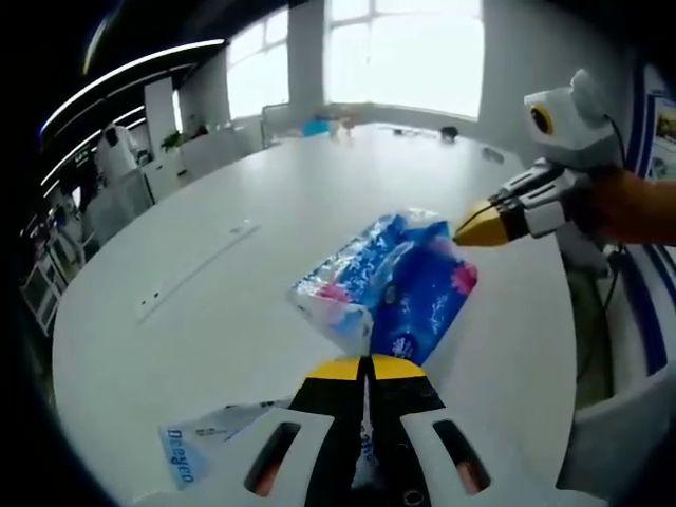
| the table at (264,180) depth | 59 centimetres |
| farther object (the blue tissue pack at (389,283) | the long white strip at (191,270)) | The long white strip |
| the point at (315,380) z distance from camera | 8 centimetres |
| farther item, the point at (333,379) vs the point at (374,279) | The point at (374,279) |
